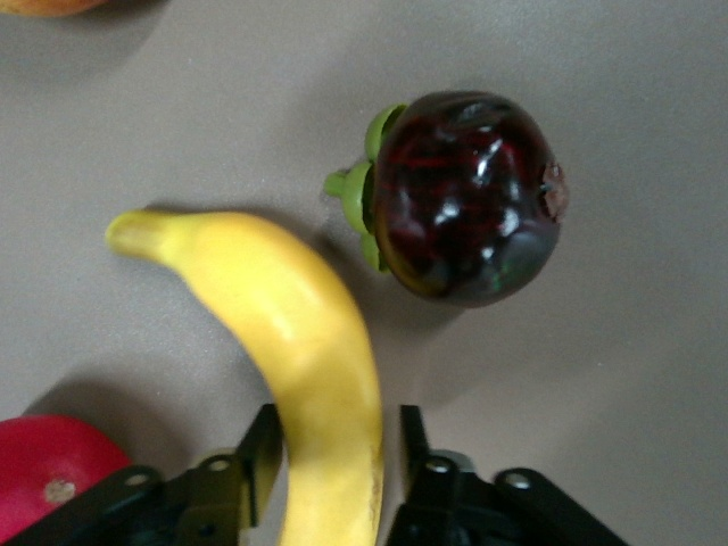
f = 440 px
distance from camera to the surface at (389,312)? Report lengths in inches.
6.8
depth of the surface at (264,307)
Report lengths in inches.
5.5
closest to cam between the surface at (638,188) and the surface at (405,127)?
surface at (405,127)
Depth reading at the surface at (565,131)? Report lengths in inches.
6.2
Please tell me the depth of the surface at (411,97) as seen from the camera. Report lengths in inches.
6.2
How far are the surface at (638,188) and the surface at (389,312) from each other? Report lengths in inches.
4.1
